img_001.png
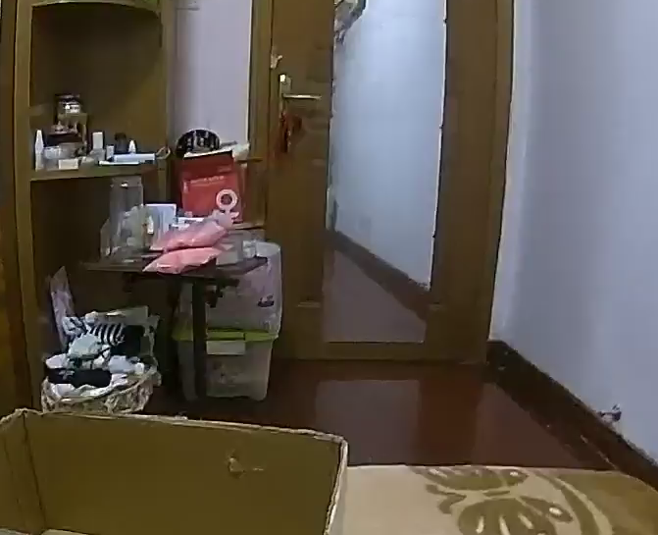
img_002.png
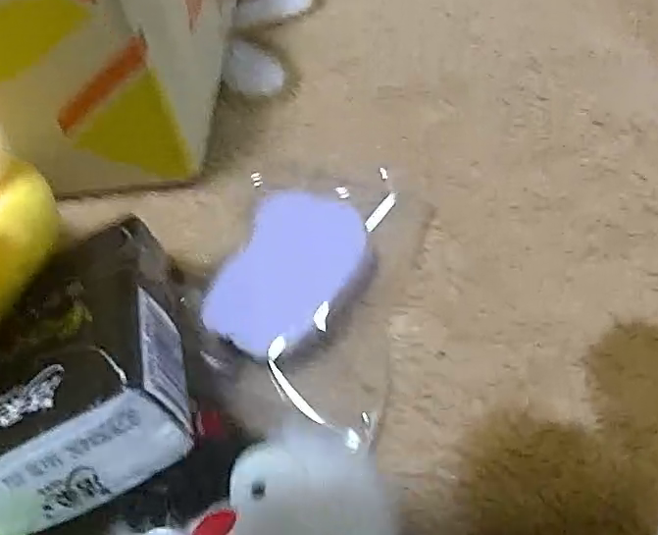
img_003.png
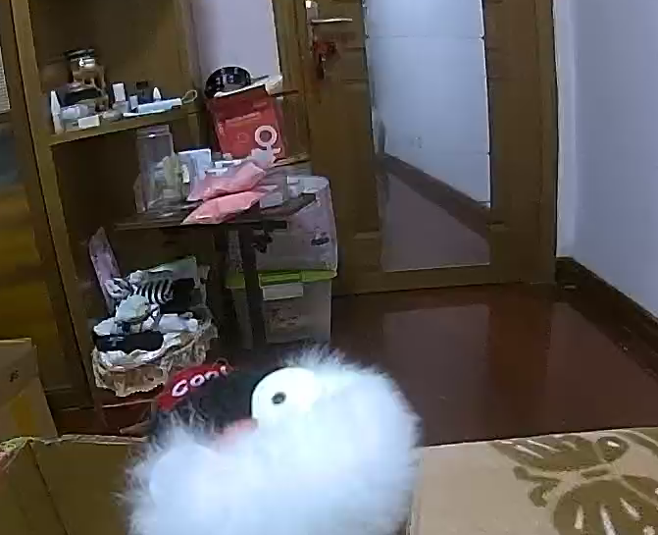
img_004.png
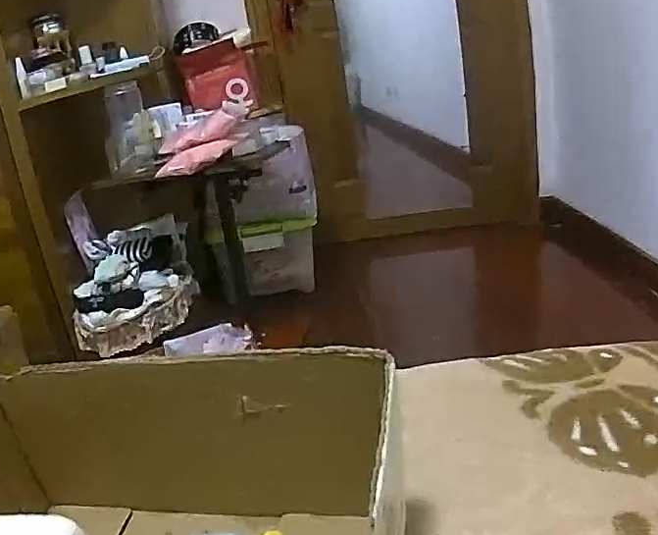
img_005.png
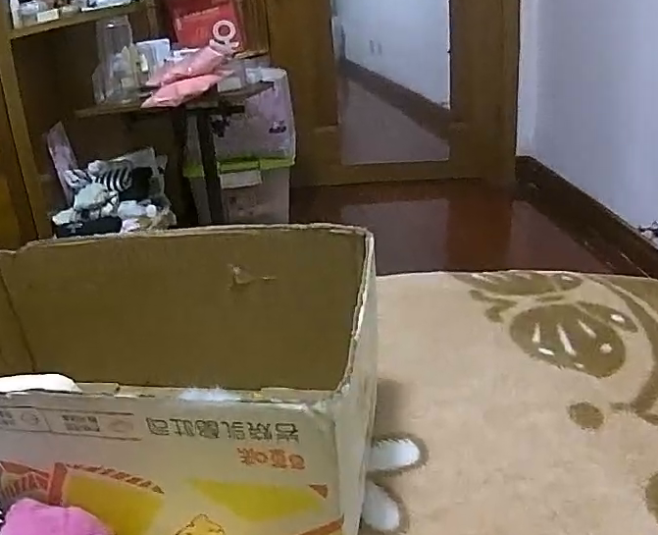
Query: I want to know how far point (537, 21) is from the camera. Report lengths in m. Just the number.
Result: 1.95
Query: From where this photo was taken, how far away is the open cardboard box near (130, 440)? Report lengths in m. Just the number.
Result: 0.21
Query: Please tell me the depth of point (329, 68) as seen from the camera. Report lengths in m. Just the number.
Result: 1.96
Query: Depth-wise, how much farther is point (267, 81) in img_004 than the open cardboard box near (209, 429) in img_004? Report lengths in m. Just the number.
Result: 1.53
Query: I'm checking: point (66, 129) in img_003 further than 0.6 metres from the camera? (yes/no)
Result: Yes
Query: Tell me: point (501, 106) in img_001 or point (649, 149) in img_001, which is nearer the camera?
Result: point (649, 149) in img_001
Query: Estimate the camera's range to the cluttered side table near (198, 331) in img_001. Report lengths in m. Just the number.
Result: 1.44
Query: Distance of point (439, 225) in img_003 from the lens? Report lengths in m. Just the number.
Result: 2.15
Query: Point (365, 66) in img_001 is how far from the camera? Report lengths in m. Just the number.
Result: 2.08
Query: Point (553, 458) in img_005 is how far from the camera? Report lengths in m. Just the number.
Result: 0.31
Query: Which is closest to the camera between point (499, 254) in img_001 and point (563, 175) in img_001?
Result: point (563, 175) in img_001
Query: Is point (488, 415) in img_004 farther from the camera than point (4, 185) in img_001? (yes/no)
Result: No
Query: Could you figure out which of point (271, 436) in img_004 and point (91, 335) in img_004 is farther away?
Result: point (91, 335) in img_004
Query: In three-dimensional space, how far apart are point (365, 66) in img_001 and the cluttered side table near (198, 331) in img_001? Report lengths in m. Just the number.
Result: 1.18
